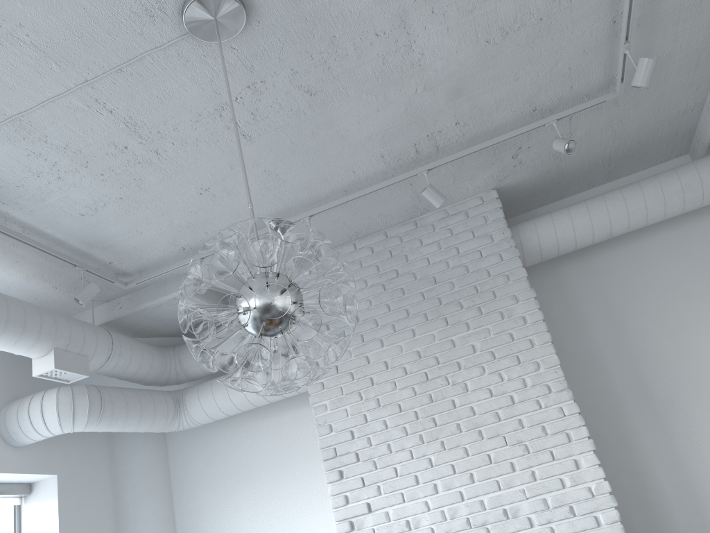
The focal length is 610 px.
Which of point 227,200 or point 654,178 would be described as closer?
point 227,200

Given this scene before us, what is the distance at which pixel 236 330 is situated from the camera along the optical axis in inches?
72.1

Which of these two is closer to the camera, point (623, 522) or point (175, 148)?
point (175, 148)

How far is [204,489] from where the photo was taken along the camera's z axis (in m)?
4.91

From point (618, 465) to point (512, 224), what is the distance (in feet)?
6.13

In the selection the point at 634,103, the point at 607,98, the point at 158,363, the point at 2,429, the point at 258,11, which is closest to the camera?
the point at 258,11

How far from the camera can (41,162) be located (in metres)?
2.99

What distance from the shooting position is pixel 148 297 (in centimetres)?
440

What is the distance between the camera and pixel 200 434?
16.6 ft

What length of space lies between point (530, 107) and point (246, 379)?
2.51 m

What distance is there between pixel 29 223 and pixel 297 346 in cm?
228

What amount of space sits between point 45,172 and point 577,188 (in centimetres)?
357

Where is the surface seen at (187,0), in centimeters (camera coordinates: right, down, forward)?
(-64, -102, 235)

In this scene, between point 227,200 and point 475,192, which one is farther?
point 475,192

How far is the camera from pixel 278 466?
15.7 ft

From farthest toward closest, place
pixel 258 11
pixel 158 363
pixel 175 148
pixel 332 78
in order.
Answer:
pixel 158 363 > pixel 175 148 > pixel 332 78 > pixel 258 11

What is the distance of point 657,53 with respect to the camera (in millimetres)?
3351

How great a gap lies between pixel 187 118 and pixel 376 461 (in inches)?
94.6

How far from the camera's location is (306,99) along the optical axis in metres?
3.02

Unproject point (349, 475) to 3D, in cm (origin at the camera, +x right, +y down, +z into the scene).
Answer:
(-3, 135, 397)

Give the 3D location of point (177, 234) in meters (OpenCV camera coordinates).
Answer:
(-1.12, -0.20, 3.88)

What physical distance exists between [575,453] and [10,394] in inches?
146

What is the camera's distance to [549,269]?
4.59m
